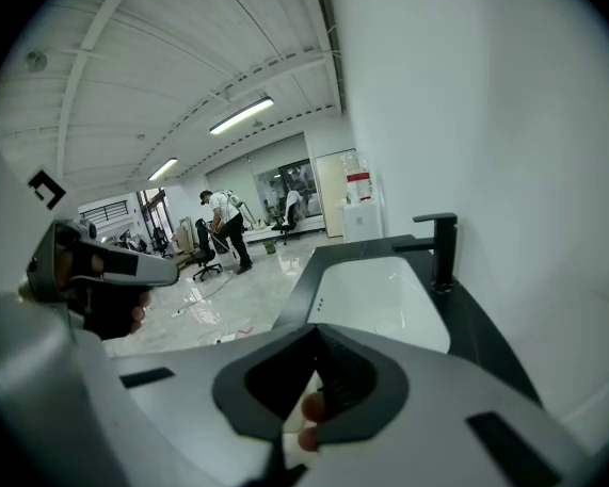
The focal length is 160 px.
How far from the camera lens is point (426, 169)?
0.387 meters

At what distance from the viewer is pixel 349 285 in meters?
0.556

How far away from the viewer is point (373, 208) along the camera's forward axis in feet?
4.106

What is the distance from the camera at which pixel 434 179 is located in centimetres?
35.4

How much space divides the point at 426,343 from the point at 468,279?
0.177 m

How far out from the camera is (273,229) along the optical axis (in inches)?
148.01

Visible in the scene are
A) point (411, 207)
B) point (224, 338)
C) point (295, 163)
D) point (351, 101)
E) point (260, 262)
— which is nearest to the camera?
point (411, 207)

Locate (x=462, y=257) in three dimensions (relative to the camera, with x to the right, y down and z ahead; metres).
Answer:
(0.370, 0.033, 0.277)

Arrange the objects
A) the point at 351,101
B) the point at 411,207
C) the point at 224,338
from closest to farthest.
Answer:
the point at 411,207, the point at 224,338, the point at 351,101

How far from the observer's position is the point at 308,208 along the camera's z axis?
155.66 inches

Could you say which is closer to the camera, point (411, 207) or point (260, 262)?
point (411, 207)

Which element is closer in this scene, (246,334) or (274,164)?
(246,334)

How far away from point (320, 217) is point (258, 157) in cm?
224.4

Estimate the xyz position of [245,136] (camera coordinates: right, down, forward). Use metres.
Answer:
(-1.472, -2.584, 3.439)

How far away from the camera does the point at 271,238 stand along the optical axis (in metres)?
4.266

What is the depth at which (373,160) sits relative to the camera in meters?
1.227

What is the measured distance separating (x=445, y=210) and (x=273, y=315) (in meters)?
1.534

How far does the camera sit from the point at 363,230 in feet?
4.335

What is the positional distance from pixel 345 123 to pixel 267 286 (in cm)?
345.8

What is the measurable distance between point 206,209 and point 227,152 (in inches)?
68.28

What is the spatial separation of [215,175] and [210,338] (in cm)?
442.9

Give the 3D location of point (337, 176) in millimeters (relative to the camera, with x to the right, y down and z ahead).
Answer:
(646, -1350, 3032)

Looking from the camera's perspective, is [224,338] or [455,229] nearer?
[455,229]
